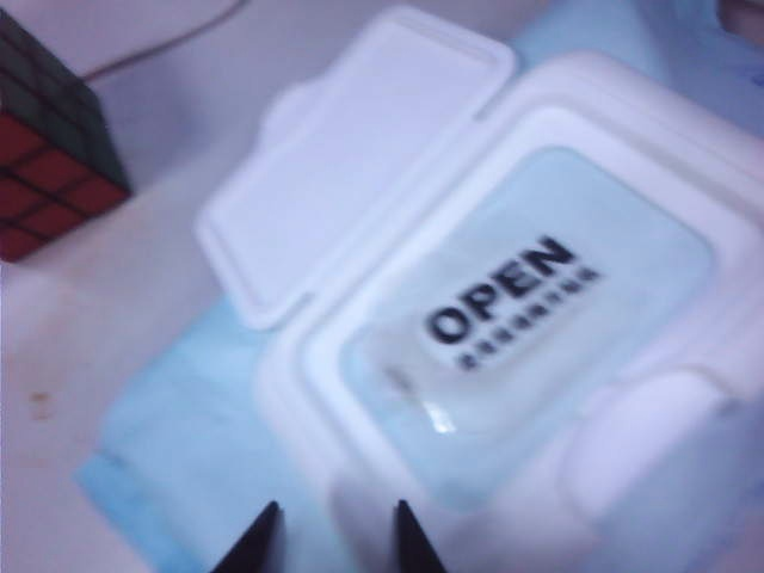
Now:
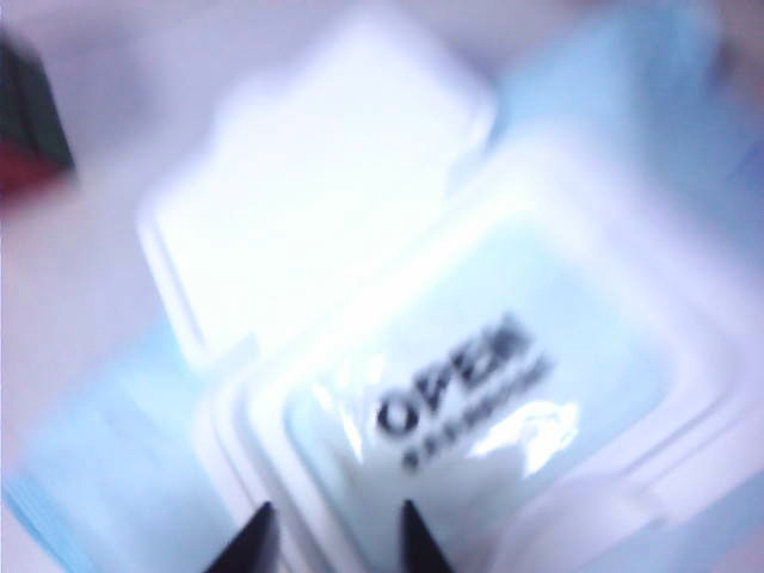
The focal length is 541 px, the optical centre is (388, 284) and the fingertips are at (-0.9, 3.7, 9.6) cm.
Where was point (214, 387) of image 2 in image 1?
[273, 343]
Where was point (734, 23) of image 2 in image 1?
out of view
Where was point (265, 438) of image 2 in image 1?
[322, 380]
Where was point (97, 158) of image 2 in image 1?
[154, 173]
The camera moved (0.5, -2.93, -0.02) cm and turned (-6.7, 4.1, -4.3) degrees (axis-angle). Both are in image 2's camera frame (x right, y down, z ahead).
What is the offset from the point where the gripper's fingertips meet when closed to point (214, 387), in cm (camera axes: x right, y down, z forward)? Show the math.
Match in image 1: (273, 343)
Lens distortion: small
Corrected for the turn = (273, 343) rotated by (6.7, -4.1, 4.3) degrees = (231, 270)
Parallax in y = 270 − 387 = -117 px
Pixels from centre = 270 − 284 = -14 px
Depth = (focal length × move down − pixels from centre × move ahead) ÷ parallax = (541 × (-2.93) − (-14) × (-0.02)) ÷ (-117) = (-1585.13 − 0.28) ÷ (-117) = -1585.41 ÷ (-117) = 13.6 cm
Right of the camera = (x − centre x) × depth ÷ focal length = (214 − 388) × 13.6 ÷ 541 = -4.4 cm
Down from the camera = (y − centre y) × depth ÷ focal length = (387 − 284) × 13.6 ÷ 541 = 2.6 cm
Offset = (right, down, depth) − fingertips = (-4.4, 2.6, 13.6) − (-0.9, 3.7, 9.6) = (-3.5, -1.1, 4.0) cm
Would the fingertips close on that exact spot? no
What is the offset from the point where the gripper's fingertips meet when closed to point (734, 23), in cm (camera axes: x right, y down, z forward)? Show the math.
Match in image 1: out of view, so can't triangulate
Depth ≈ 15.6 cm
Right of the camera = (x − centre x) × depth ÷ focal length = (734 − 388) × 15.6 ÷ 541 = 10.0 cm
Down from the camera = (y − centre y) × depth ÷ focal length = (23 − 284) × 15.6 ÷ 541 = -7.5 cm
Offset = (right, down, depth) − fingertips = (10.0, -7.5, 15.6) − (-0.9, 3.7, 9.6) = (10.9, -11.2, 6.0) cm
Would the fingertips close on that exact spot? no
